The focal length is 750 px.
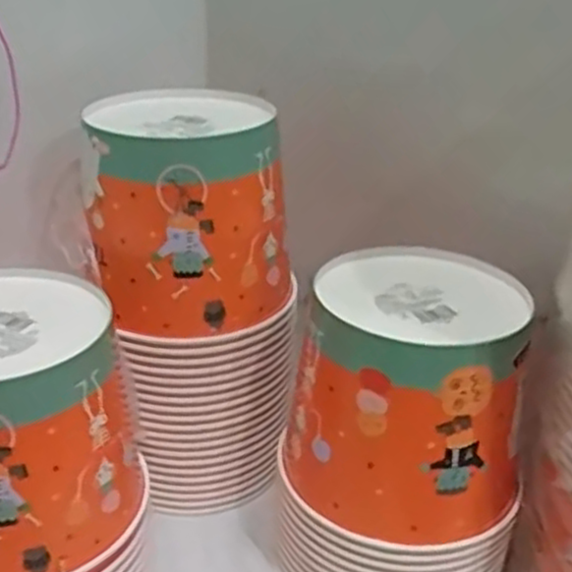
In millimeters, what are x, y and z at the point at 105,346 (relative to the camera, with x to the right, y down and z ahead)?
(-102, 34, 416)

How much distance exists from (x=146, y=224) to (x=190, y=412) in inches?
5.64

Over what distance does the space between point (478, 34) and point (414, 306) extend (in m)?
0.219

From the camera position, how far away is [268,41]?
618 millimetres

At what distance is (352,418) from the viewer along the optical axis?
0.431 meters

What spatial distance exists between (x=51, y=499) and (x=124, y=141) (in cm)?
21.8

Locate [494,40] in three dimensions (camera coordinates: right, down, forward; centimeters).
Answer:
(14.8, -17.3, 54.3)

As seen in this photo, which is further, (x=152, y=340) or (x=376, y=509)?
(x=152, y=340)

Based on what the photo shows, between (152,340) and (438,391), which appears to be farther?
(152,340)

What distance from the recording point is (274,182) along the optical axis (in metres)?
0.502

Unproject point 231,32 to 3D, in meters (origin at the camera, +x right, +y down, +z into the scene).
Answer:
(-0.046, -0.210, 0.630)

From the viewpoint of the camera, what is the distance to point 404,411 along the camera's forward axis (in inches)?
16.46

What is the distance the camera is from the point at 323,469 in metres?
0.458

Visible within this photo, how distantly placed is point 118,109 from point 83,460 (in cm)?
25.0

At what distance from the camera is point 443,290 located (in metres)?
0.479

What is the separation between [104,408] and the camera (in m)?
0.420

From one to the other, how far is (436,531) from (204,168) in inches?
10.21

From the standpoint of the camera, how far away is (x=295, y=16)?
60.5 cm

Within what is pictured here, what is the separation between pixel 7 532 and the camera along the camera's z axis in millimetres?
401

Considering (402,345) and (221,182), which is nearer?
(402,345)

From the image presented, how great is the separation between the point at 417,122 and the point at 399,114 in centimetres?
1.6

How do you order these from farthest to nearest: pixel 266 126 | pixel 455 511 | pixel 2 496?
pixel 266 126, pixel 455 511, pixel 2 496

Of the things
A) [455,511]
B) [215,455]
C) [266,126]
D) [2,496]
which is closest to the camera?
[2,496]
